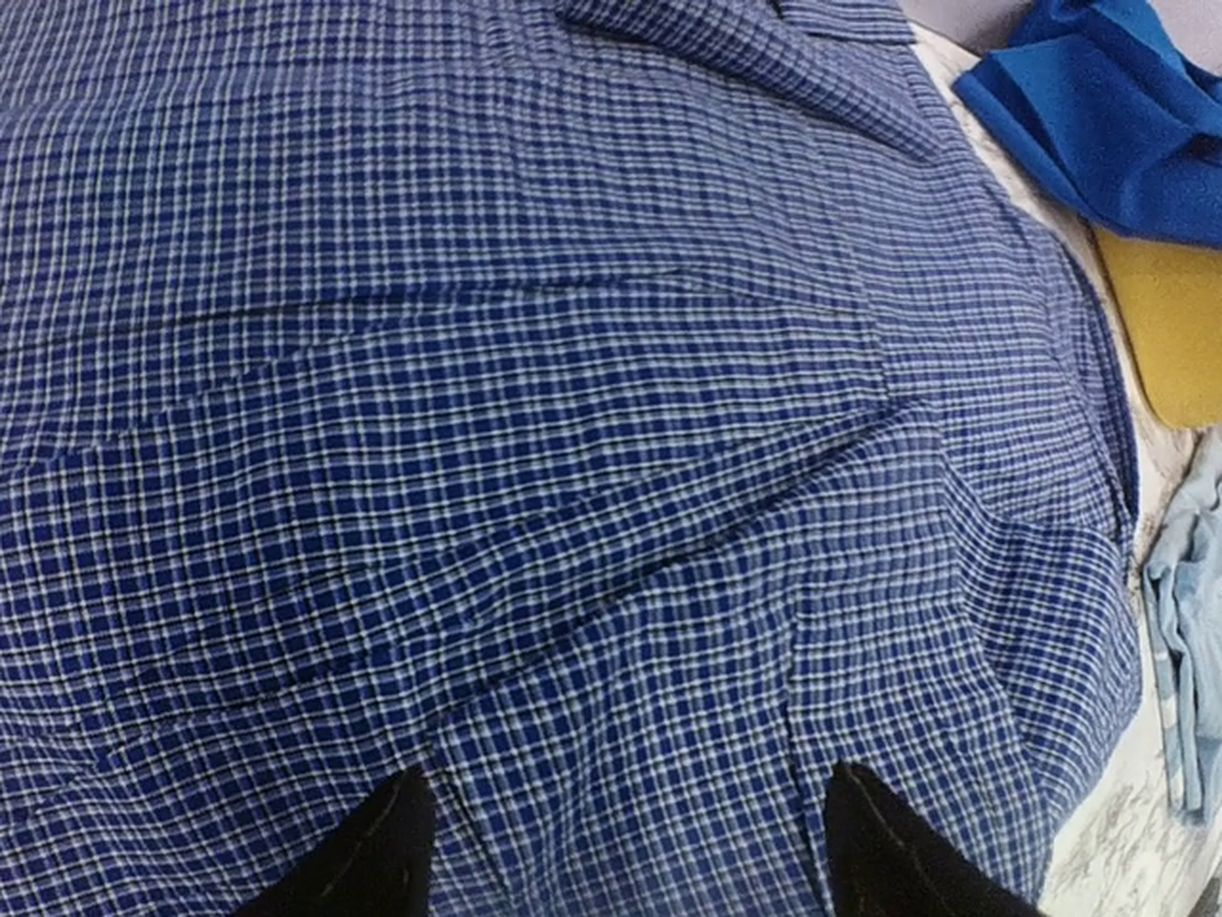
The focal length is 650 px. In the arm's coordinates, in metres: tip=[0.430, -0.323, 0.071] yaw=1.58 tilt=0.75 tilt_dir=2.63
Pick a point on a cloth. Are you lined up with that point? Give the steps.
Cloth: at (575, 409)
Spot straight below the gripper: (539, 746)
Error right in the image: about 0.012 m
Error up in the image: about 0.082 m
Image right, in the arm's axes = (cos(yaw), sin(yaw)) = (cos(1.58), sin(1.58)) = (-0.009, 1.000)
Image up, in the arm's axes = (-sin(yaw), cos(yaw)) = (-1.000, -0.009)
Move = error right * image right + error up * image up = 0.012 * (-0.009, 1.000) + 0.082 * (-1.000, -0.009) = (-0.082, 0.011) m
New position = tip + move = (0.430, -0.323) + (-0.082, 0.011) = (0.348, -0.312) m
Length of the move = sqrt((-0.082)^2 + 0.011^2) = 0.083 m
Lined up (within 0.02 m)? 0.083 >= 0.02, so no
